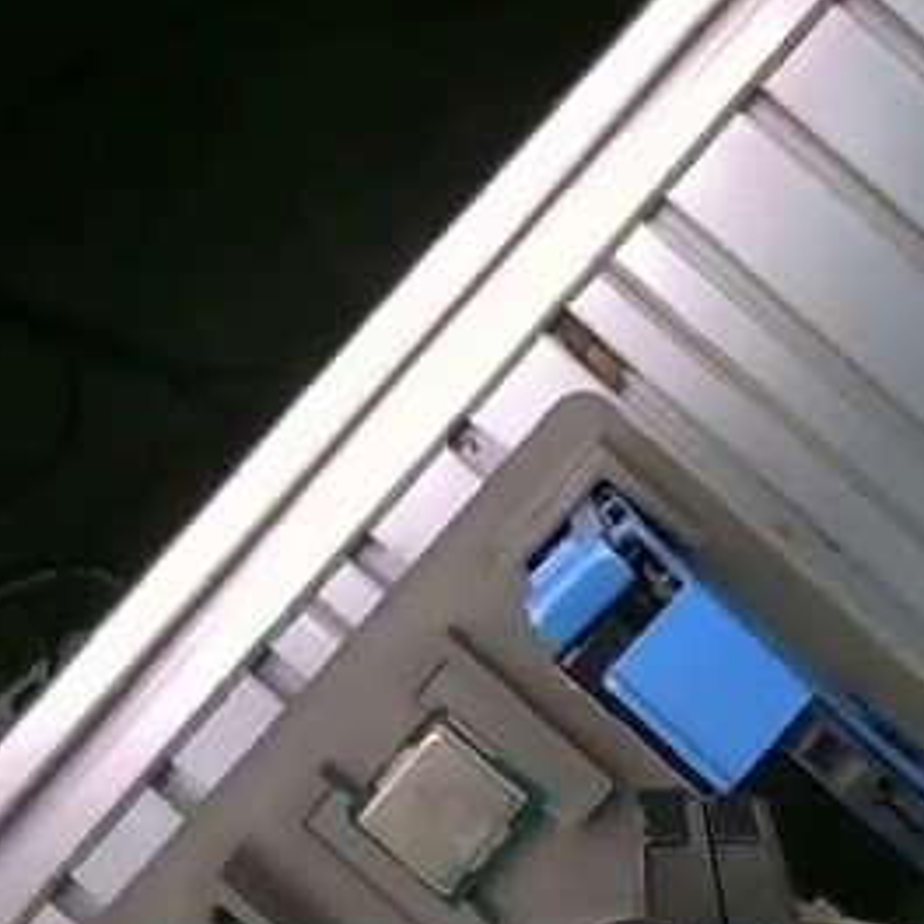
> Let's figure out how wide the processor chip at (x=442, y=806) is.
0.035 metres.
